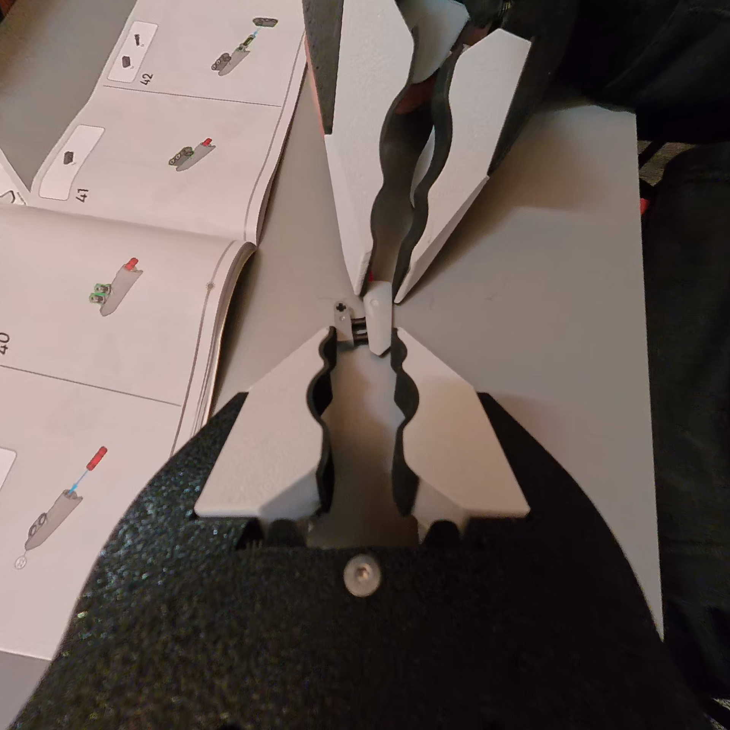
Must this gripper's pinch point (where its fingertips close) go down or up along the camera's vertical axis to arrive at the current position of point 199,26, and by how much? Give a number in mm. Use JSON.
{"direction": "up", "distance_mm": 215}

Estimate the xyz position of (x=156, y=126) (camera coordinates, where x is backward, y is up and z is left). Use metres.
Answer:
(-0.184, 0.143, 0.125)

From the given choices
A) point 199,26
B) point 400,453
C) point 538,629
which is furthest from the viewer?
point 199,26

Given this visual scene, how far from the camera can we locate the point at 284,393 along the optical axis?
0.311ft

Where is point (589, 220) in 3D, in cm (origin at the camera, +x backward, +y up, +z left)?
(-17.0, 8.0, -12.5)

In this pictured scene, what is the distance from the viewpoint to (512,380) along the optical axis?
0.148 metres

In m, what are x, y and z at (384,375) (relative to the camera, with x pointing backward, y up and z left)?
(-0.149, -0.005, -0.010)

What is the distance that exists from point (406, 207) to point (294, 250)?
67 millimetres

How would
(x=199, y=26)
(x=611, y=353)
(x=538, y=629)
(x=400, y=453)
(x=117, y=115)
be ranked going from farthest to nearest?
1. (x=199, y=26)
2. (x=117, y=115)
3. (x=611, y=353)
4. (x=400, y=453)
5. (x=538, y=629)

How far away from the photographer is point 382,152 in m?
0.181

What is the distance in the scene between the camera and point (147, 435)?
139 mm

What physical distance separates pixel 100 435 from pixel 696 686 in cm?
35.5

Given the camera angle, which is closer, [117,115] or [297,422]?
[297,422]

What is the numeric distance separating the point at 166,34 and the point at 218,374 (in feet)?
0.789

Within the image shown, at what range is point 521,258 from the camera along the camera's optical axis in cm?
16.5

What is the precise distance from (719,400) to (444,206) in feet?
0.543

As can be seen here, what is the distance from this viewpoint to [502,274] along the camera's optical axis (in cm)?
16.2

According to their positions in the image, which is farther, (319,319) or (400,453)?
(319,319)

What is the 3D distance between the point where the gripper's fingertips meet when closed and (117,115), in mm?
206

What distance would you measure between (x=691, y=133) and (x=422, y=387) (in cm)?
26.6

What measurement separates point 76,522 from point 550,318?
0.237 m

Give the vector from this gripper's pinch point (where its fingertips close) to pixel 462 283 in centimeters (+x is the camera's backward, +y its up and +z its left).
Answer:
(-0.9, 2.9, -5.2)

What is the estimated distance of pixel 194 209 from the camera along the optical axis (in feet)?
0.546

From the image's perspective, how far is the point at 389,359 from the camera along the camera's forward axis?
15.1 cm

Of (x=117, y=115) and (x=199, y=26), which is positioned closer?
(x=117, y=115)

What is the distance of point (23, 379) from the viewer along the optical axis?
14.2 cm

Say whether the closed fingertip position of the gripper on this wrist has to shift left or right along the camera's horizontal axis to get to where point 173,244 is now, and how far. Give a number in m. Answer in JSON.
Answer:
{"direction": "left", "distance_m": 0.092}
